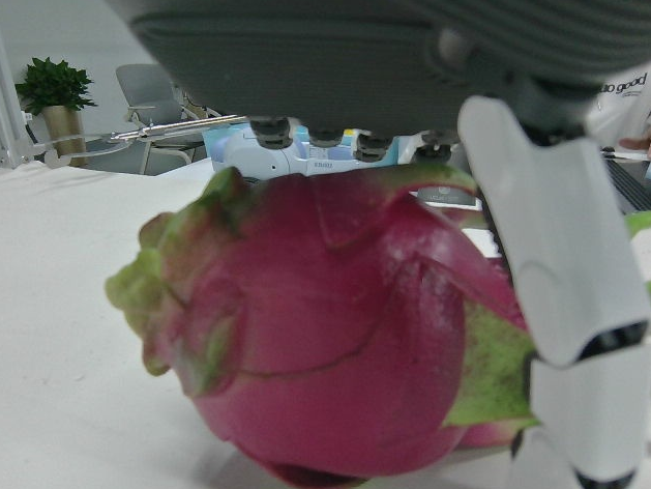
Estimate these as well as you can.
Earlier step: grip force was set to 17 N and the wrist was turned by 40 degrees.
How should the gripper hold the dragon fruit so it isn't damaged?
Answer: Gently, without squeezing hard
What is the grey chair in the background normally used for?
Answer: Sitting on
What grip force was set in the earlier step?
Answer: 17 N
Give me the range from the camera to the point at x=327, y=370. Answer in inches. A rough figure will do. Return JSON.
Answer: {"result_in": 5}
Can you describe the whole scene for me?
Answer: A robot hand with white finger segments is at a pink dragon fruit with green-tipped scales on a white table. Behind it are some blue and white items. A potted plant and a grey chair stand in the background.
